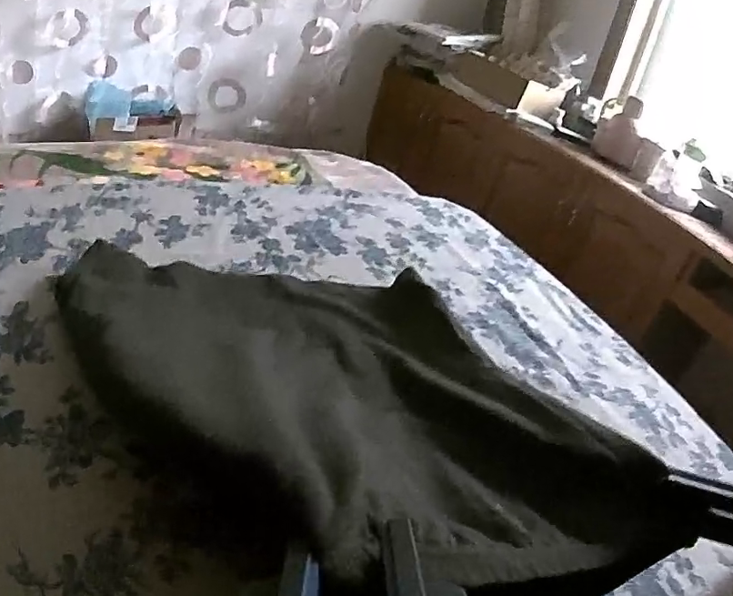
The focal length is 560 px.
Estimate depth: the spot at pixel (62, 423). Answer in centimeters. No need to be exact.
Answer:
22 cm
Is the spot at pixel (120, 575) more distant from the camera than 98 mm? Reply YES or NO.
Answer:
YES
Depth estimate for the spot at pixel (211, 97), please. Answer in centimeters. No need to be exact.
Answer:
194 cm
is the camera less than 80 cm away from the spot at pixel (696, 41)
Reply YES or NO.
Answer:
NO
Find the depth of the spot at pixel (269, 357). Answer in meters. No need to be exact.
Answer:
0.25 m
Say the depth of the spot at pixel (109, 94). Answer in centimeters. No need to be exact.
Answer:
172 cm
